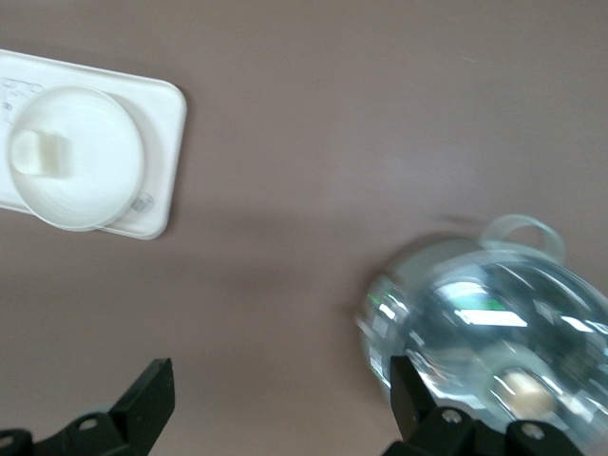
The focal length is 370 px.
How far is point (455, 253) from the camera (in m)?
0.403
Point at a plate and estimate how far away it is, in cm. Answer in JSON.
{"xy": [81, 192], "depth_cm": 52.6}
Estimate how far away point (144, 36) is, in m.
0.500
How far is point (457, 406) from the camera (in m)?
0.459
